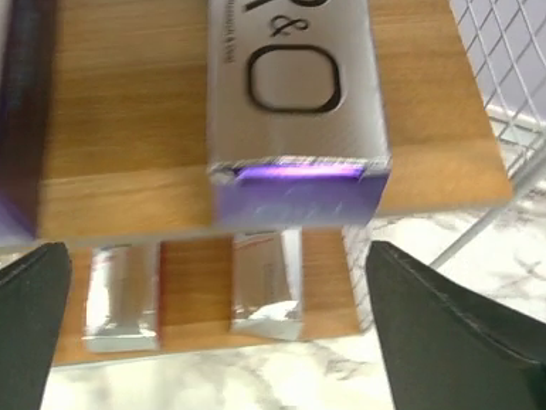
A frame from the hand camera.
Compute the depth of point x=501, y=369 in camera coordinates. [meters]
0.077 meters.
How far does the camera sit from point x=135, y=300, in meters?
0.363 meters.
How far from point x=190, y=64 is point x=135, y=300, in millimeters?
208 millimeters.
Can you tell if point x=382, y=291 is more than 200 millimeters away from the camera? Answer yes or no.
No.
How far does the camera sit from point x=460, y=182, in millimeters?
184 millimeters.
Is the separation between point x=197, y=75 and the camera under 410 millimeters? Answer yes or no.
Yes.
